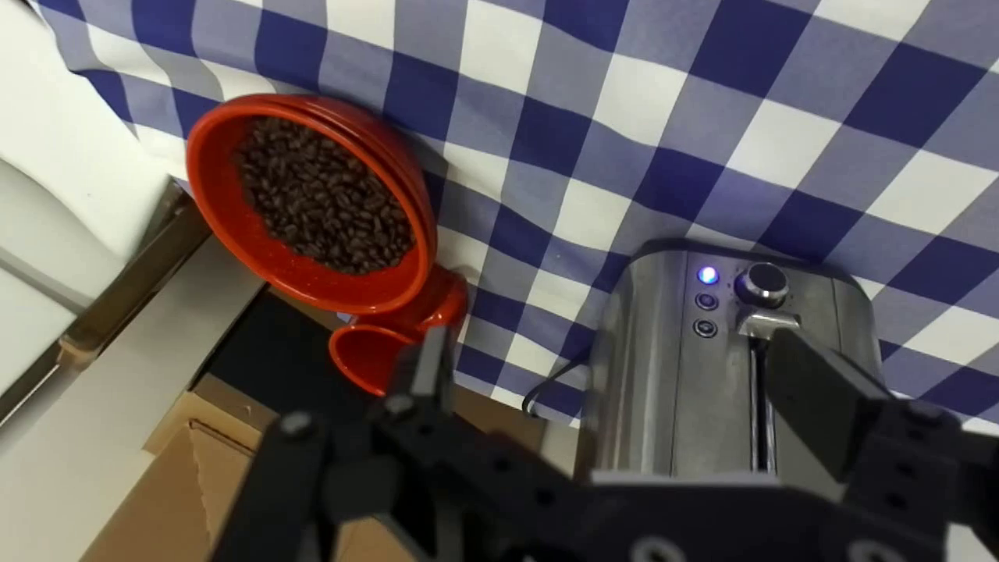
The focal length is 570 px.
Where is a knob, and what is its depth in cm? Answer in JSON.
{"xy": [762, 283], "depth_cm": 31.3}
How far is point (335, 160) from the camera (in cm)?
35.7
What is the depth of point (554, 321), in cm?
45.6
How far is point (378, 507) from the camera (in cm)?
11.4
